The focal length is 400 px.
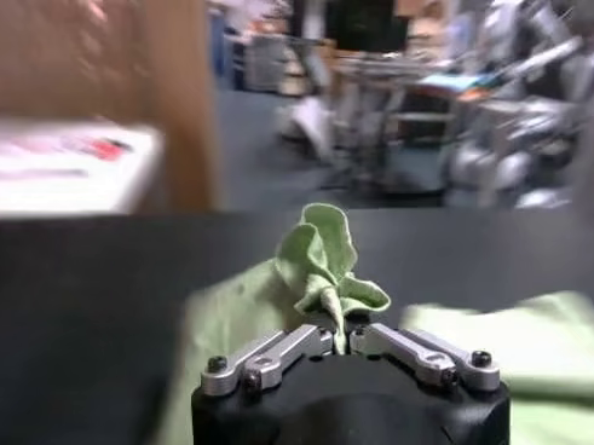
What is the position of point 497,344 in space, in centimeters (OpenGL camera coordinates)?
(17.7, -10.7, -33.8)

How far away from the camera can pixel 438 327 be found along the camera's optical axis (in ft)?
1.22

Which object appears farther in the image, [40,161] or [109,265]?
[40,161]

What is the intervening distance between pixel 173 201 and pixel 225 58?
19.355 ft

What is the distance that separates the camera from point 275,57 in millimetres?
5815

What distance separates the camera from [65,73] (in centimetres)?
115.3

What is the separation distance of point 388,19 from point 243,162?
1615 mm

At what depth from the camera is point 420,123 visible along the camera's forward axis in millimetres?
3877

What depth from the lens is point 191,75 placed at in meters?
0.96

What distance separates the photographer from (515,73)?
2407 millimetres

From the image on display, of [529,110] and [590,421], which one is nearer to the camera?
[590,421]

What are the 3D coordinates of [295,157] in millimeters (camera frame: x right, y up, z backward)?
(-5, 544, -3361)

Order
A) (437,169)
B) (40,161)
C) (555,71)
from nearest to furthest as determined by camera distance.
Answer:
(40,161)
(555,71)
(437,169)

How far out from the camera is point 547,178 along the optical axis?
299.9 centimetres

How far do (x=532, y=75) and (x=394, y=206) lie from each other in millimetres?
1242

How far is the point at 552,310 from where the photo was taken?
1.288ft

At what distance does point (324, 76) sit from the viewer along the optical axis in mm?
3743

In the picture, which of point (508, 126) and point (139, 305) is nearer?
point (139, 305)

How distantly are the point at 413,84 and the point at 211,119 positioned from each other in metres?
1.39

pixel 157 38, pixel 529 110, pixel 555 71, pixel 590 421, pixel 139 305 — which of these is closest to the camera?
pixel 590 421

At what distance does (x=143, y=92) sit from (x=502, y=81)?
7.373 feet

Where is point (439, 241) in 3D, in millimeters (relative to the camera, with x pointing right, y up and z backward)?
(202, -26, -548)

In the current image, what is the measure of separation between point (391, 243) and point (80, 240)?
404 mm
